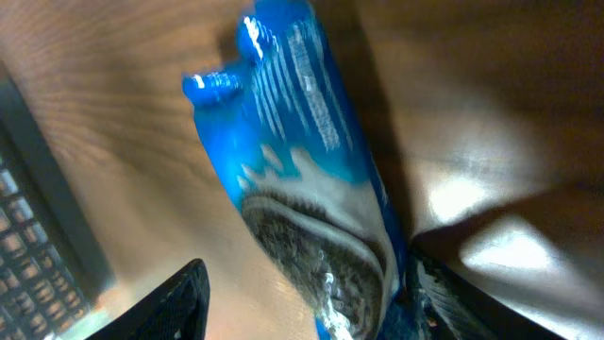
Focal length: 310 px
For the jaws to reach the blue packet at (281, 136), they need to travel 0.2 inches left, 1.8 inches up and 0.0 inches forward.
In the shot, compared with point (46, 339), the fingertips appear higher.
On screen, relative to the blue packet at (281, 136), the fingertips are lower.
